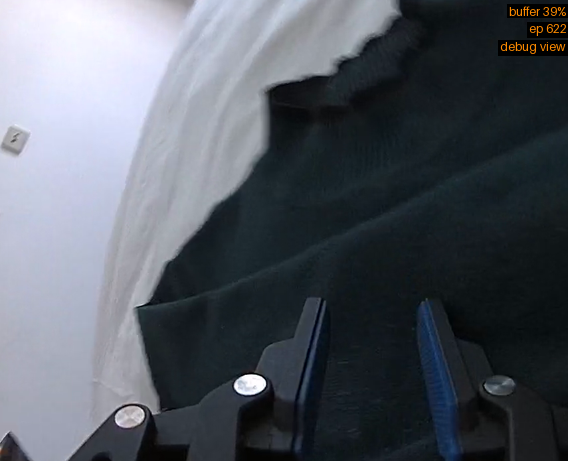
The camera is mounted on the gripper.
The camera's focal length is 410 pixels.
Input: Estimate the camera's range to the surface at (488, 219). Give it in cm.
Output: 10.3
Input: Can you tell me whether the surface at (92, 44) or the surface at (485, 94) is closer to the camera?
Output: surface at (485, 94)
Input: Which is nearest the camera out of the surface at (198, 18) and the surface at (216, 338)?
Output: surface at (216, 338)
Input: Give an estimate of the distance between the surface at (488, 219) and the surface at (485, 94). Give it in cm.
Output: 4.9
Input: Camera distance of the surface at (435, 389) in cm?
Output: 8.2
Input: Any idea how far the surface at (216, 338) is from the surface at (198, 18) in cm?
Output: 75.7
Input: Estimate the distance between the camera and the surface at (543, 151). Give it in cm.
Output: 9.6
